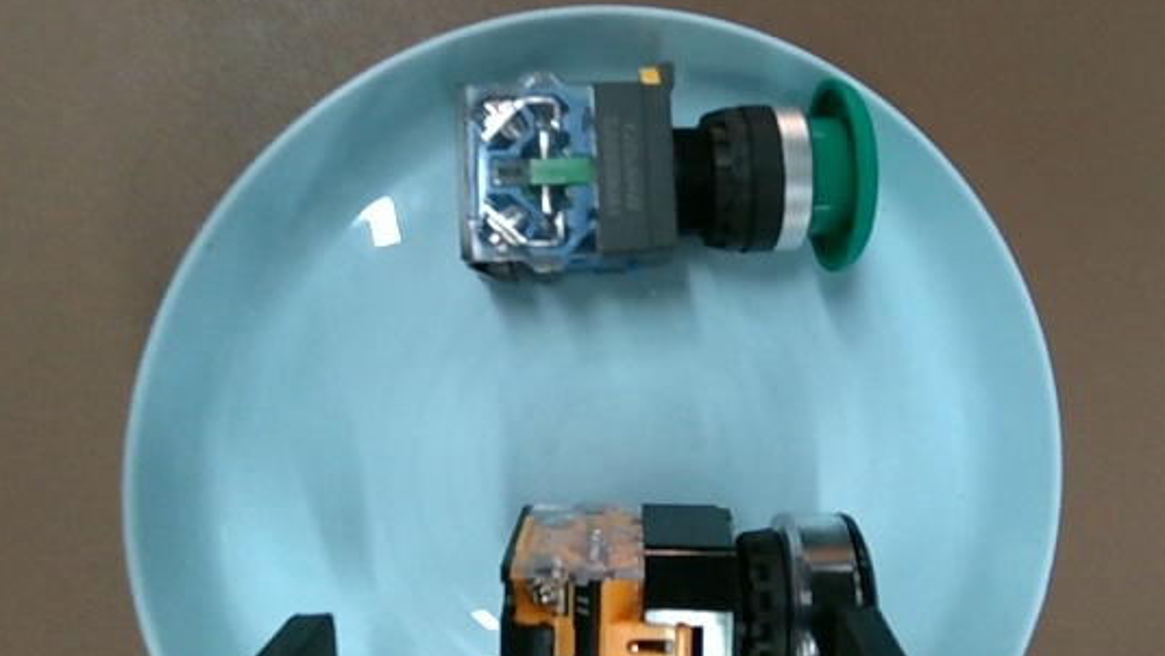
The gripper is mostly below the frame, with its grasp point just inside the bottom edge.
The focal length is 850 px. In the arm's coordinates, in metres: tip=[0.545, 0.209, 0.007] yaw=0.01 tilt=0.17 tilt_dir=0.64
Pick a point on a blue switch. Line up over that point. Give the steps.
Blue switch: at (617, 179)
Spot straight below the gripper: (591, 627)
Offset right in the image ~ 0.005 m
Offset up in the image ~ 0.085 m
Image right, in the arm's axes = (cos(yaw), sin(yaw)) = (cos(0.01), sin(0.01)) = (1.000, 0.010)
Image up, in the arm's axes = (-sin(yaw), cos(yaw)) = (-0.010, 1.000)
Move = offset right * image right + offset up * image up = 0.005 * (1.000, 0.010) + 0.085 * (-0.010, 1.000) = (0.004, 0.085) m
Goal = tip + move = (0.545, 0.209) + (0.004, 0.085) = (0.549, 0.294) m
Distance to move = sqrt(0.004**2 + 0.085**2) = 0.085 m
Already lined up (within 0.02 m)? 0.085 >= 0.02, so no
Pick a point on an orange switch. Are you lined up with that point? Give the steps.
Orange switch: at (639, 637)
Spot straight below the gripper: (591, 627)
Offset right in the image ~ 0.007 m
Offset up in the image ~ 0.004 m
Image right, in the arm's axes = (cos(yaw), sin(yaw)) = (cos(0.01), sin(0.01)) = (1.000, 0.010)
Image up, in the arm's axes = (-sin(yaw), cos(yaw)) = (-0.010, 1.000)
Move = offset right * image right + offset up * image up = 0.007 * (1.000, 0.010) + 0.004 * (-0.010, 1.000) = (0.007, 0.004) m
Goal = tip + move = (0.545, 0.209) + (0.007, 0.004) = (0.552, 0.213) m
Distance to move = sqrt(0.007**2 + 0.004**2) = 0.008 m
Lined up (within 0.02 m)? 0.008 < 0.02, so yes
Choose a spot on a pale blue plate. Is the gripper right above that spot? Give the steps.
Pale blue plate: at (268, 495)
Spot straight below the gripper: (591, 627)
Offset right in the image ~ -0.064 m
Offset up in the image ~ 0.025 m
Image right, in the arm's axes = (cos(yaw), sin(yaw)) = (cos(0.01), sin(0.01)) = (1.000, 0.010)
Image up, in the arm's axes = (-sin(yaw), cos(yaw)) = (-0.010, 1.000)
Move = offset right * image right + offset up * image up = -0.064 * (1.000, 0.010) + 0.025 * (-0.010, 1.000) = (-0.064, 0.024) m
Goal = tip + move = (0.545, 0.209) + (-0.064, 0.024) = (0.481, 0.233) m
Distance to move = sqrt((-0.064)**2 + 0.024**2) = 0.068 m
Lined up (within 0.02 m)? 0.068 >= 0.02, so no
